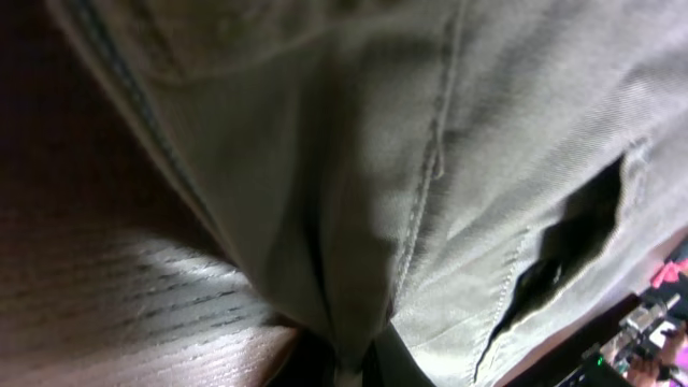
What's the depth of the spot at (410, 364) in this frame, in millimeters? No need to be exact.
Answer:
Maybe 63 mm.
Depth to the spot at (331, 317), please. (in millimeters) No need to be exact.
Answer:
Roughly 92 mm from the viewpoint.
I want to know how far the spot at (388, 371) is from the camera. (in millimeters) No need to be exact.
Answer:
About 61 mm from the camera.
What distance separates the spot at (268, 370) from the camera, in millimeters? No need to be exact.
Answer:
Estimated at 106 mm.
What's the camera's distance to the spot at (328, 323), in millimeters? No need to be exact.
Answer:
Looks like 90 mm.
